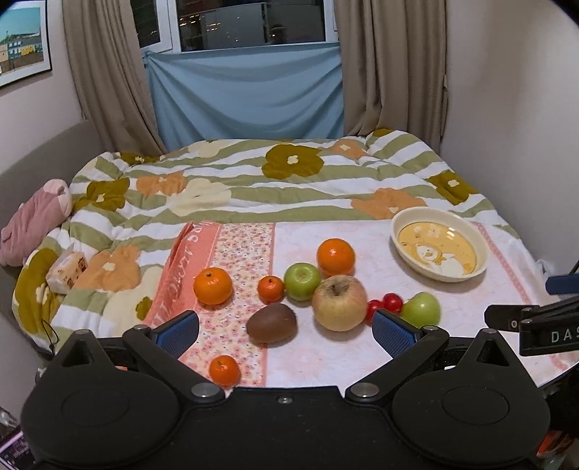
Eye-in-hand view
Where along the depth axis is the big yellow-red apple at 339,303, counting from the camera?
31.5 cm

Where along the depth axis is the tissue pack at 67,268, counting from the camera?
62.3 cm

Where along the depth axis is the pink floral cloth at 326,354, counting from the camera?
32.4 cm

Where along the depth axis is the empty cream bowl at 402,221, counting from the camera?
49.0 cm

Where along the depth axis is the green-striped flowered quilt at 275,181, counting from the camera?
103.7 cm

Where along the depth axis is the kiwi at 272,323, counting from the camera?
33.0 cm

